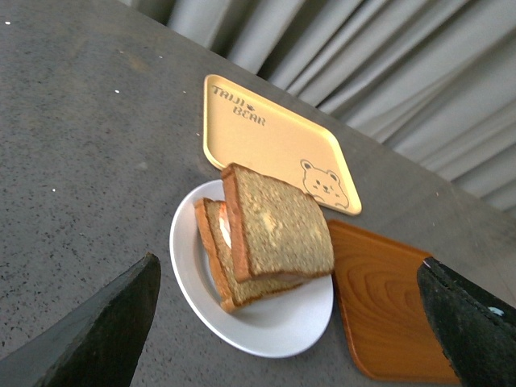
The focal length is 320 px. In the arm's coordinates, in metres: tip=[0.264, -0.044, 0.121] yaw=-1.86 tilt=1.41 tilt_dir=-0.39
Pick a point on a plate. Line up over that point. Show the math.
Plate: at (278, 326)
Where the gripper would land: below the picture
Offset right in the picture ≈ 0.127 m
Offset up in the picture ≈ 0.092 m
Picture right, in the arm's axes = (cos(yaw), sin(yaw)) = (cos(-1.86), sin(-1.86)) = (-0.285, -0.958)
Picture up, in the arm's axes = (-sin(yaw), cos(yaw)) = (0.958, -0.285)
Move = offset right · picture right + offset up · picture up = 0.127 · (-0.285, -0.958) + 0.092 · (0.958, -0.285) = (0.052, -0.148) m
New position = tip + move = (0.264, -0.044) + (0.052, -0.148) = (0.316, -0.192) m
Distance to move = √(0.052² + (-0.148)²) = 0.157 m
Lined up to begin with (within 0.02 m)? 0.157 ≥ 0.02, so no
